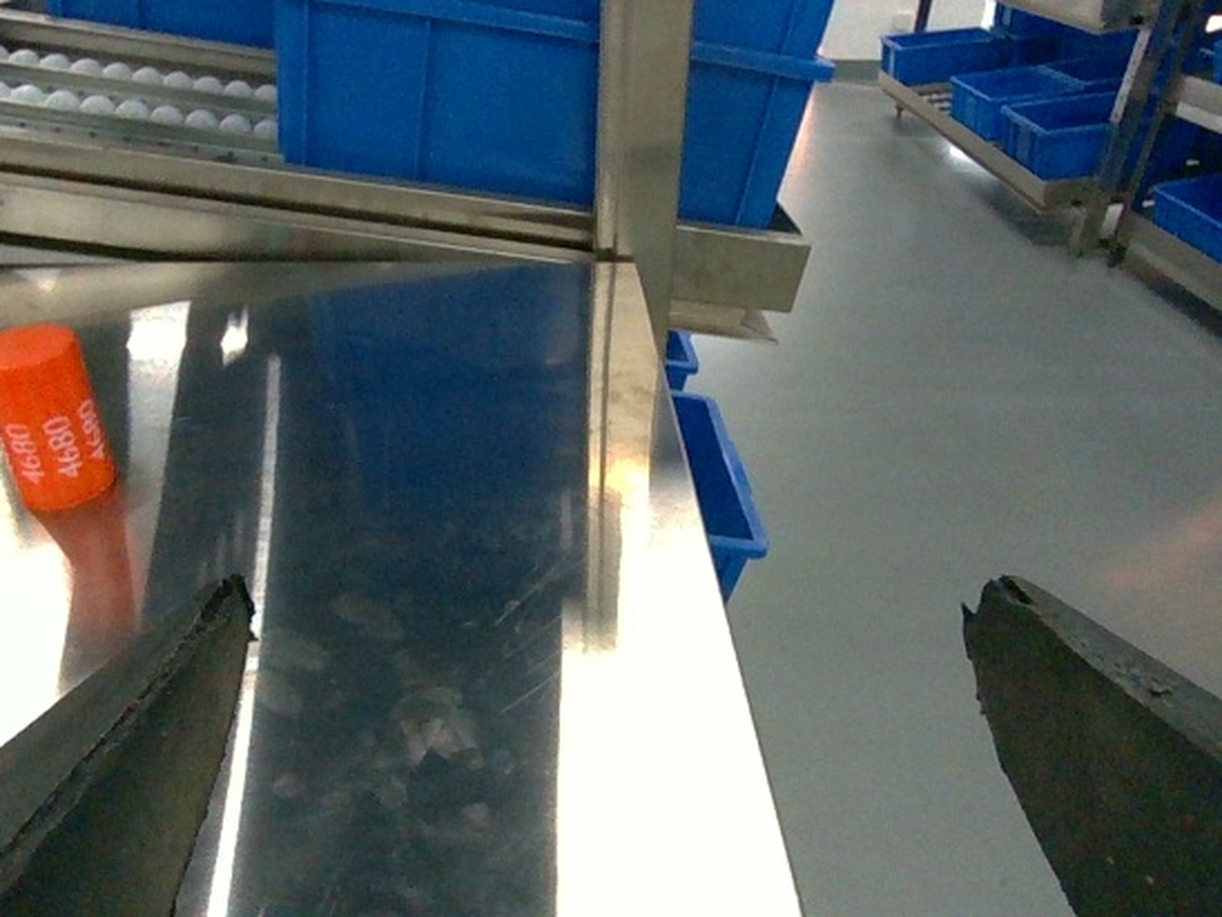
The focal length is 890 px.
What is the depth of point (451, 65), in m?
0.757
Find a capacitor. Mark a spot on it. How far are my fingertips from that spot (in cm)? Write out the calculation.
Where the fingertips would meet: at (603, 601), depth ≈ 10.1 cm
Capacitor: at (43, 418), depth ≈ 42.4 cm
Forward = object depth − fingertip depth = 42.4 − 10.1 = 32.3 cm
Right of the fingertips ≈ -23.9 cm
Down from the fingertips ≈ -1.4 cm
Total distance = √(forward² + right² + down²) = √(32.3² + (-23.9)² + (-1.4)²) = 40.2 cm
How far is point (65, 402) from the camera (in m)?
0.429
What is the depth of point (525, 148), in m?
0.792
